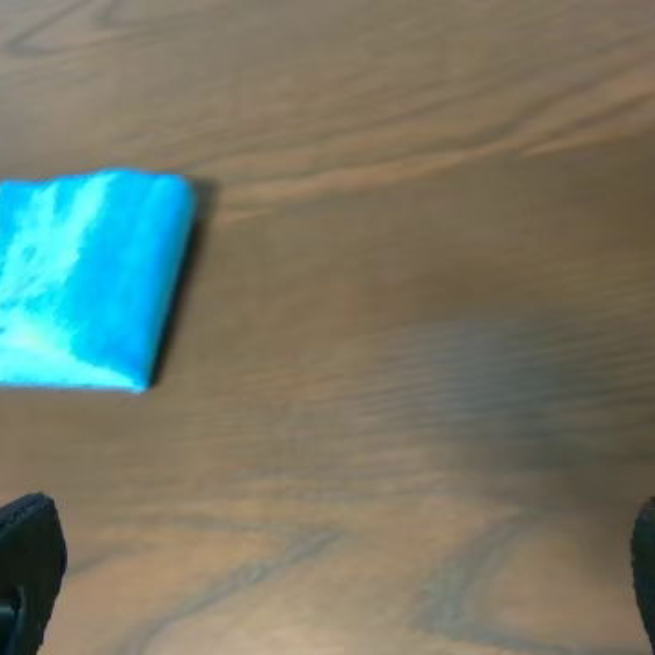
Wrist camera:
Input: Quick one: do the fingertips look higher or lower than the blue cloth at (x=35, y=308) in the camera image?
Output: lower
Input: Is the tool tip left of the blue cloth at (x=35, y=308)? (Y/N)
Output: N
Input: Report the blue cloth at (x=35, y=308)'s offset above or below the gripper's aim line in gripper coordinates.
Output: down 1.6 inches
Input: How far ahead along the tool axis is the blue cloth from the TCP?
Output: 7.6 inches
